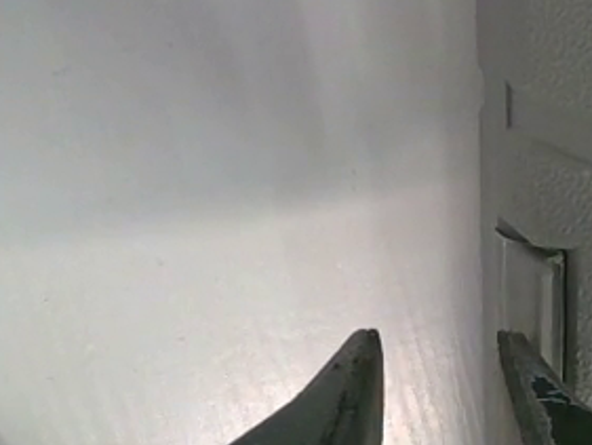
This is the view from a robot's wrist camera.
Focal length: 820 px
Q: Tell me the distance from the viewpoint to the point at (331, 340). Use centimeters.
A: In this image, the depth of the point at (331, 340) is roughly 18.6 centimetres.
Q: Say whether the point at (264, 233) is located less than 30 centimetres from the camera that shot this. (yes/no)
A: Yes
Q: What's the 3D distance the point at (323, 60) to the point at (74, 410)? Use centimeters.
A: A string stretched from the point at (323, 60) to the point at (74, 410) would measure 9.3 centimetres.
